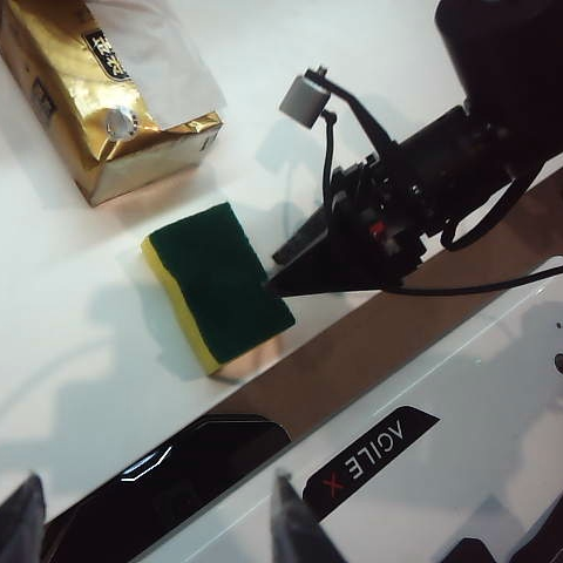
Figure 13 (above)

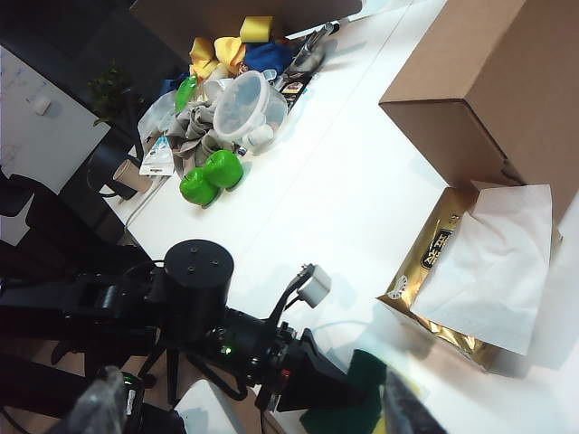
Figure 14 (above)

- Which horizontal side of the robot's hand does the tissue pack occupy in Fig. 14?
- Right.
